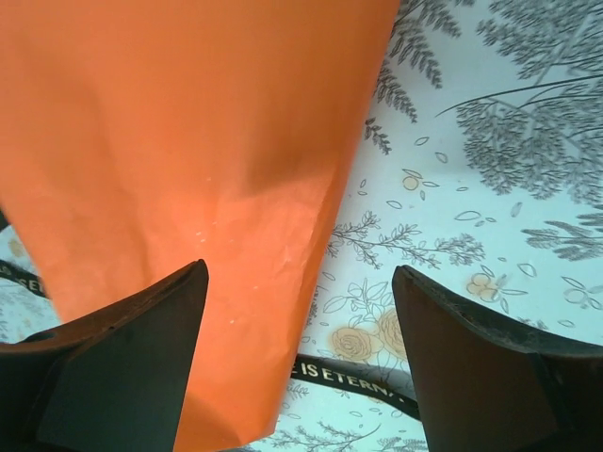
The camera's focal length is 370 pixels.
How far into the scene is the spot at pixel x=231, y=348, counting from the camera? 23.0 centimeters.
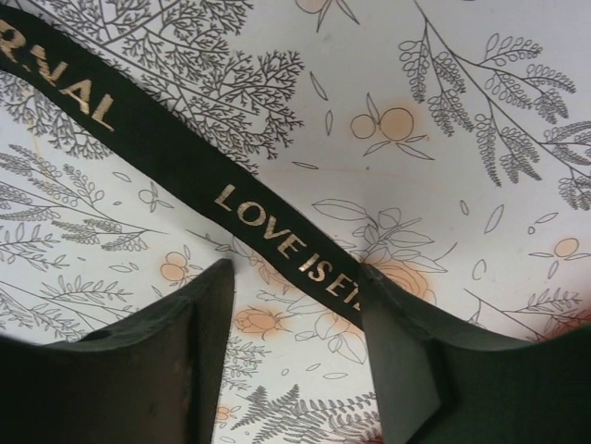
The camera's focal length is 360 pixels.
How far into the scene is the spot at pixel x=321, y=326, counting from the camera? 17.0 centimeters.
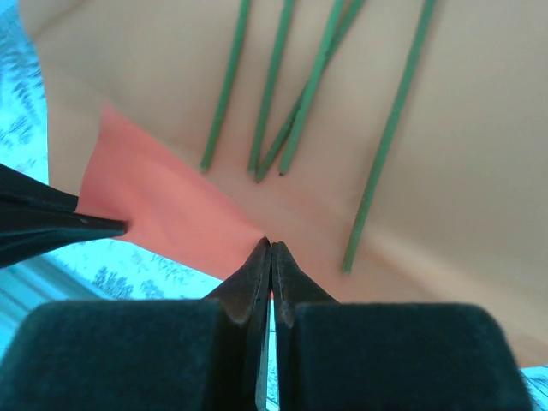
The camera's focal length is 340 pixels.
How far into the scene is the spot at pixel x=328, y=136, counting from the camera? 18.6 centimeters.
